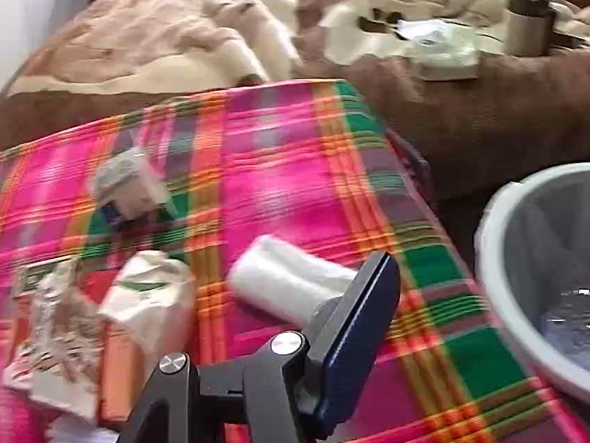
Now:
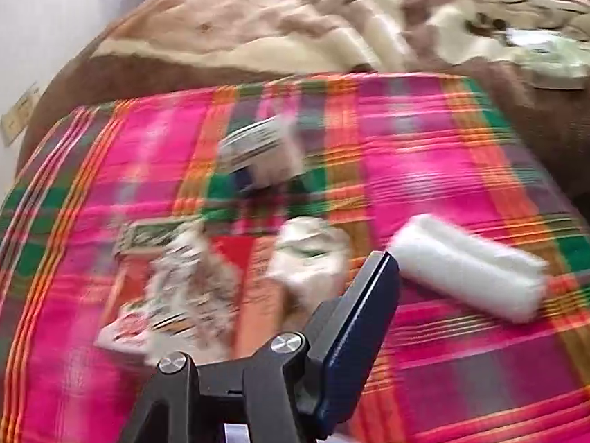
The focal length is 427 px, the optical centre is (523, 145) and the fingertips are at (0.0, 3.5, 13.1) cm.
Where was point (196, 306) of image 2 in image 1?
[62, 344]
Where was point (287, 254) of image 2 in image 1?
[125, 289]
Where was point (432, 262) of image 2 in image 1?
[267, 286]
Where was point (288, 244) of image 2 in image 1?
[127, 279]
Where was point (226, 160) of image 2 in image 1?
[95, 196]
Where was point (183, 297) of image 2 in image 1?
[49, 337]
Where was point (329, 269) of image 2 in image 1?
[166, 301]
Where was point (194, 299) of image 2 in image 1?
[59, 337]
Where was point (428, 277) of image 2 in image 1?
[264, 302]
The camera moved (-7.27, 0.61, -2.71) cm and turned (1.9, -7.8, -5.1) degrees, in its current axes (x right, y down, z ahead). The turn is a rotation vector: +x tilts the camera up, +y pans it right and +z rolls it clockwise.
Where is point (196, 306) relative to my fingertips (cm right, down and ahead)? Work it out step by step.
Match in image 1: (62, 344)
Lens distortion: too large to triangulate
Estimated depth ≈ 15.5 cm
Right of the camera ≈ -16.4 cm
Down from the camera ≈ 8.1 cm
From the fingertips = (right, down, depth) - fingertips = (-16.4, 8.1, 15.5) - (0.0, 3.5, 13.1) = (-16.4, 4.6, 2.4) cm
Between the fingers? no
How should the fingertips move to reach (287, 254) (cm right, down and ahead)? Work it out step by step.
Match in image 1: (125, 289)
Lens distortion: too large to triangulate
Estimated depth ≈ 18.7 cm
Right of the camera ≈ -11.9 cm
Down from the camera ≈ 5.5 cm
From the fingertips = (right, down, depth) - fingertips = (-11.9, 5.5, 18.7) - (0.0, 3.5, 13.1) = (-11.9, 2.0, 5.6) cm
Between the fingers? no
